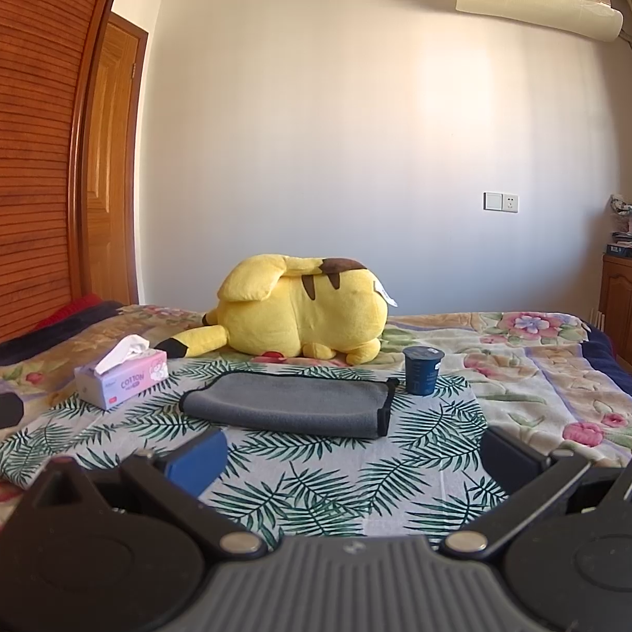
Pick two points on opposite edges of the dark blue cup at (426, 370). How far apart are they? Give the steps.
True span ≈ 5.2 cm
Endpoints: (405, 370), (438, 370)
Span in the image = 438 − 405 = 33 px
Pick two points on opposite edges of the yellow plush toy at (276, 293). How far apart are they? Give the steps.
True span ≈ 21.0 cm
Endpoints: (275, 351), (278, 255)
Span in the image = √((278 − 275)² + (351 − 255)²) = 96 px
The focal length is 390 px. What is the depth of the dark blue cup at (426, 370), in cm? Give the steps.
Depth = focal length × true span ÷ span in the image = 390 × 5.2 ÷ 33 = 61.5 cm
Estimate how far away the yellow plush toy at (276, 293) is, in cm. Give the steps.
Depth = focal length × true span ÷ span in the image = 390 × 21.0 ÷ 96 = 85.3 cm
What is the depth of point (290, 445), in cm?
45.1
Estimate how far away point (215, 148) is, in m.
1.668
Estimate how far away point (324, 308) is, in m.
0.795
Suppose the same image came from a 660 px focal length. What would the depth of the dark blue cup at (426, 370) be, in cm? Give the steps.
Depth = focal length × true span ÷ span in the image = 660 × 5.2 ÷ 33 = 104.0 cm
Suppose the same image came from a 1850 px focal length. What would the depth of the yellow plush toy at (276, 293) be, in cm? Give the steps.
Depth = focal length × true span ÷ span in the image = 1850 × 21.0 ÷ 96 = 404.7 cm
